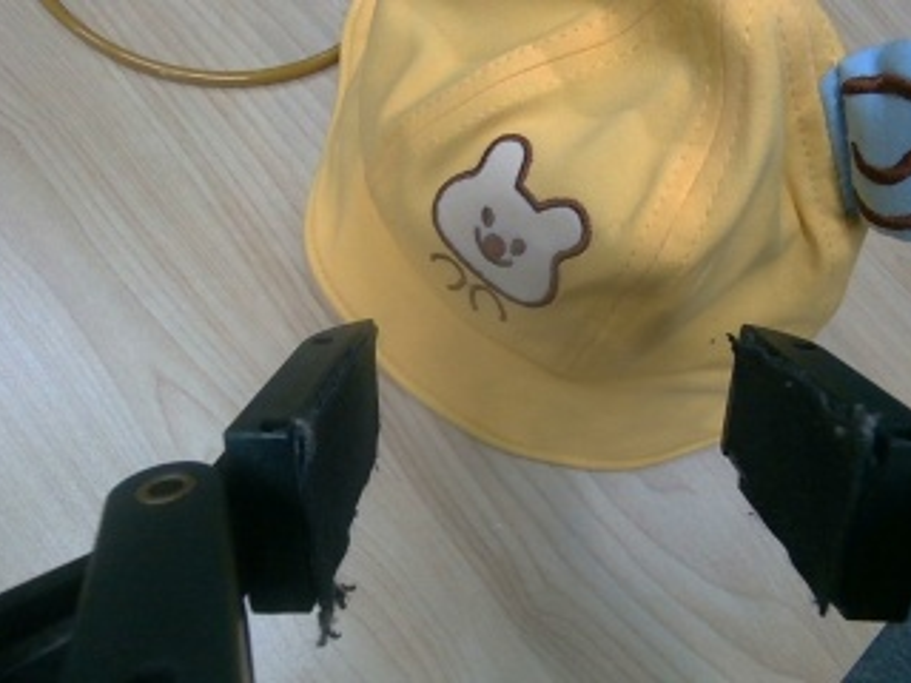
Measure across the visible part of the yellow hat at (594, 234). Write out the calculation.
Physical size ≈ 17.6 cm
Edges: (308, 234), (861, 234)
Size in pixels = 861 − 308 = 553 px
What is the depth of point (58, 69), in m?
0.231
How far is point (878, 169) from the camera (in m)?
0.137
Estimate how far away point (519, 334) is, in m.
0.189
